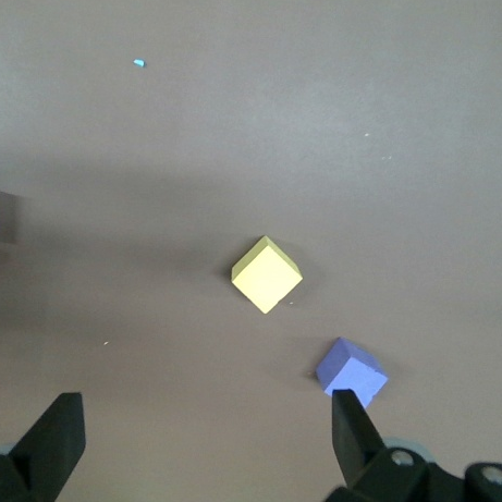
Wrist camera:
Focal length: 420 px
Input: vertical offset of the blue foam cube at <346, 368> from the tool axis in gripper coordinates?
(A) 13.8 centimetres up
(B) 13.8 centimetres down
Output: B
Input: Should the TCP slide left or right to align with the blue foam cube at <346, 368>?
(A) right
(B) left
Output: A
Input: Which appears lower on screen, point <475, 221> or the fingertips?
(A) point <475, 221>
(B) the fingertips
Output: B
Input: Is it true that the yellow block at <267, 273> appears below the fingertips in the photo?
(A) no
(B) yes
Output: A
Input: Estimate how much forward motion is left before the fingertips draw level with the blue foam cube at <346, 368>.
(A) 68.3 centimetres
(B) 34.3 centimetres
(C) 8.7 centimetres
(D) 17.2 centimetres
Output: B
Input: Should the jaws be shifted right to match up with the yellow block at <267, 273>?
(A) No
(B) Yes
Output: B
